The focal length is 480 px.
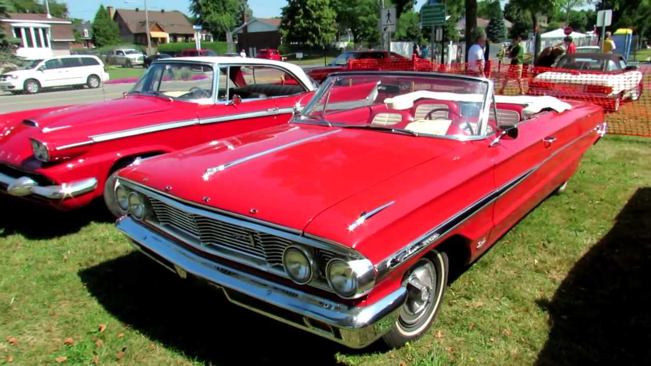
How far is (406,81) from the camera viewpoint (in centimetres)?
366

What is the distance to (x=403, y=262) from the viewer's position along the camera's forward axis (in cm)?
235

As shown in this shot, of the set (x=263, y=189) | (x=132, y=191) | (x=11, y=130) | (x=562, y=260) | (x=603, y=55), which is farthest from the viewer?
(x=603, y=55)

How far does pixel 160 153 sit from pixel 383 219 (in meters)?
3.24

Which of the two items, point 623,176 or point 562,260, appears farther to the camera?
point 623,176

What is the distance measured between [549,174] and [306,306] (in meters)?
2.78

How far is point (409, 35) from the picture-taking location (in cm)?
4812

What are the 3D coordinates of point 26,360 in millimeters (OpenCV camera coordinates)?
(-1715, 1019, 2775)

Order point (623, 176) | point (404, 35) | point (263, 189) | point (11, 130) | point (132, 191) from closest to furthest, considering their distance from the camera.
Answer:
point (263, 189) < point (132, 191) < point (11, 130) < point (623, 176) < point (404, 35)

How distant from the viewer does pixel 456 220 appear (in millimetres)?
2730

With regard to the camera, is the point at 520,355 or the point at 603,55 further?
the point at 603,55

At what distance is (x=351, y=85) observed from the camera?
13.1ft

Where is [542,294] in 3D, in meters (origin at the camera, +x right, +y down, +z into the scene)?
(1.51, 0.77, 3.36)

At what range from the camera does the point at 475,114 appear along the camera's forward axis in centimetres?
336

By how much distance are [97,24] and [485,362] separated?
68.5 metres

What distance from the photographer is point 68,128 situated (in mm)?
4332

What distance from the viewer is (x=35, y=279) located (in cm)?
368

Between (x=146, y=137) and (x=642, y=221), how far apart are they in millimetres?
4792

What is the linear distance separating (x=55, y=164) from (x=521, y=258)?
4.00 metres

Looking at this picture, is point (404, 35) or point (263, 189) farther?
point (404, 35)

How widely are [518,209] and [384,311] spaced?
5.89 feet

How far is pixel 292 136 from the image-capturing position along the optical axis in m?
3.52

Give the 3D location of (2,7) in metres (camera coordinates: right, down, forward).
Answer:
(-7.45, -4.05, 11.16)
